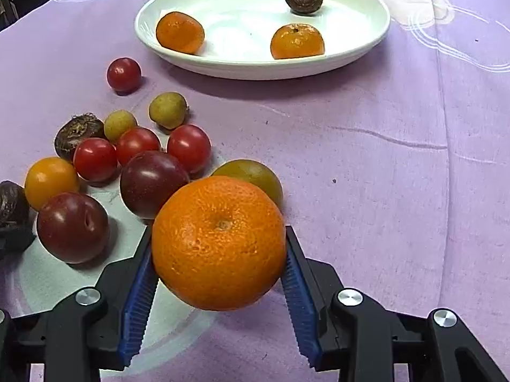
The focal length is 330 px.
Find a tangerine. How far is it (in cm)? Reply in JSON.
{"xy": [219, 242], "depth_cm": 9.7}
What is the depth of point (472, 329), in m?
0.11
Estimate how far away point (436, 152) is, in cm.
19.0
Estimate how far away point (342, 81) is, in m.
0.25
